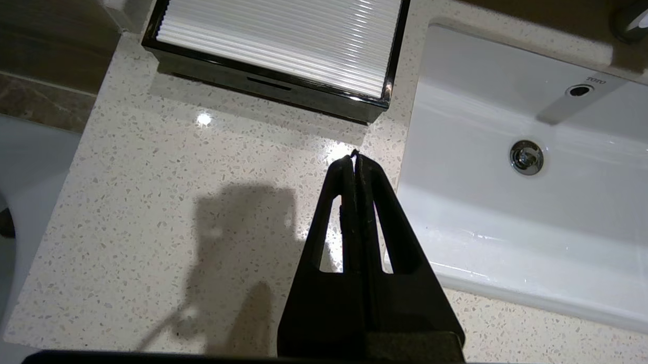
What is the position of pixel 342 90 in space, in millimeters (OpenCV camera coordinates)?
(16, -78, 293)

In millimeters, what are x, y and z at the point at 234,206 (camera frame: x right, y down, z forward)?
(-86, 23, 332)

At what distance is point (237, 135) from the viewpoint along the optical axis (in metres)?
0.344

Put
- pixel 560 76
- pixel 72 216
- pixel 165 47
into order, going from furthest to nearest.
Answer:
pixel 560 76, pixel 72 216, pixel 165 47

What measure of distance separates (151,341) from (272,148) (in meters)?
0.209

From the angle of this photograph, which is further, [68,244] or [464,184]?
[464,184]

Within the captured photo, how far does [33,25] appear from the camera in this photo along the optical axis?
0.384 m

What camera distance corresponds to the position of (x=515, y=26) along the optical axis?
40.4 cm

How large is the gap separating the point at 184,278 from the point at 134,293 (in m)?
0.045

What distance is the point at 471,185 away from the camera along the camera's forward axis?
515 mm

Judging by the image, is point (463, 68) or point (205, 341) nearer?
point (205, 341)

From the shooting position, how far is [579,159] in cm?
53.9

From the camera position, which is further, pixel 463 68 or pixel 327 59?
pixel 463 68

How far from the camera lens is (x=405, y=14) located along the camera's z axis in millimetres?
314

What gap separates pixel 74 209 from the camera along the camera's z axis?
1.040ft

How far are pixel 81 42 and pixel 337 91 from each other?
1.060 ft

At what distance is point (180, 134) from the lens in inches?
13.32

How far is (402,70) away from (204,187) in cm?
24.4

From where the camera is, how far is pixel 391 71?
11.83 inches

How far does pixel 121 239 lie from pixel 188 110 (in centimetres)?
13.8

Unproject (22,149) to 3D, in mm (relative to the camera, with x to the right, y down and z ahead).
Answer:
(-473, -50, 538)

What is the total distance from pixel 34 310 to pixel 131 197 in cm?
12.4

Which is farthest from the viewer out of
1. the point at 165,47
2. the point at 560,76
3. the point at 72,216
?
the point at 560,76
